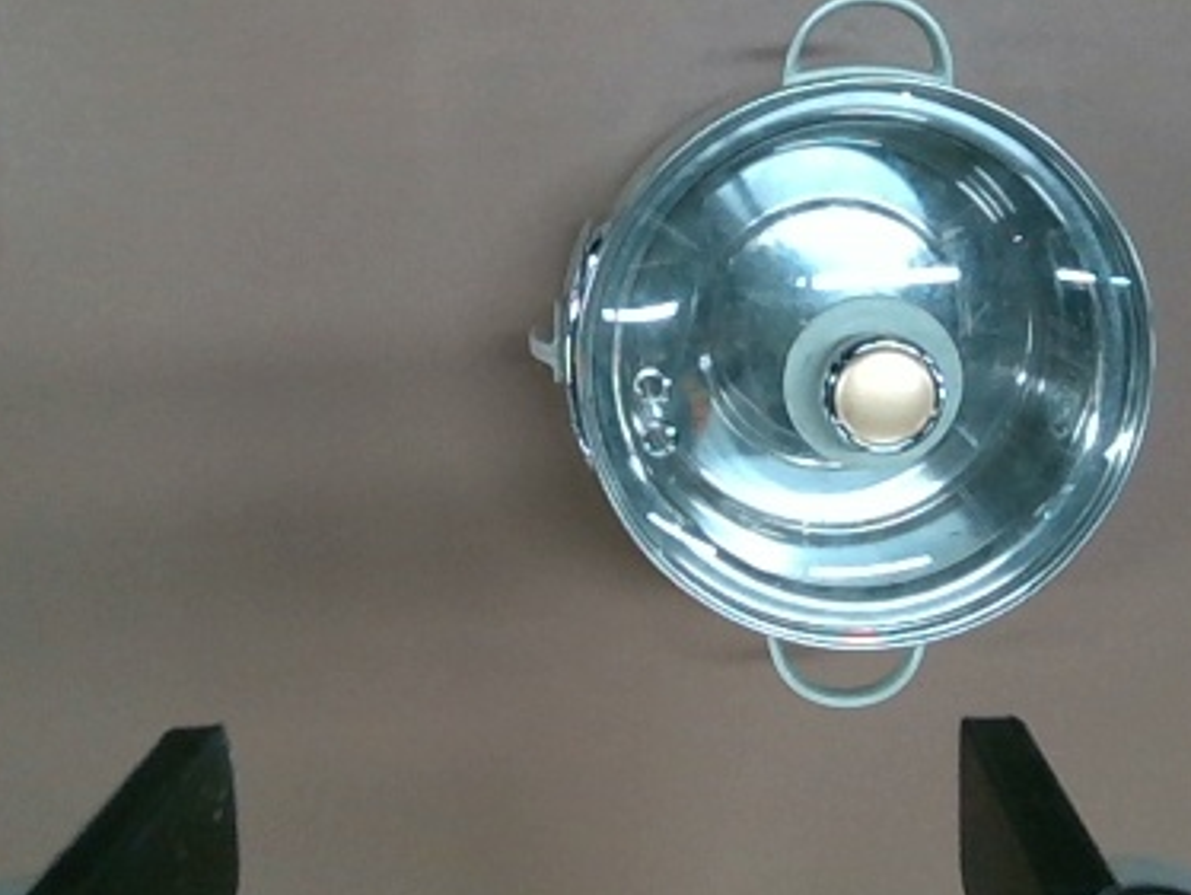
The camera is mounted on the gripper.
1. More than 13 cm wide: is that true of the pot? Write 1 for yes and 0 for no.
1
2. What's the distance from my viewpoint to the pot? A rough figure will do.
46 cm.
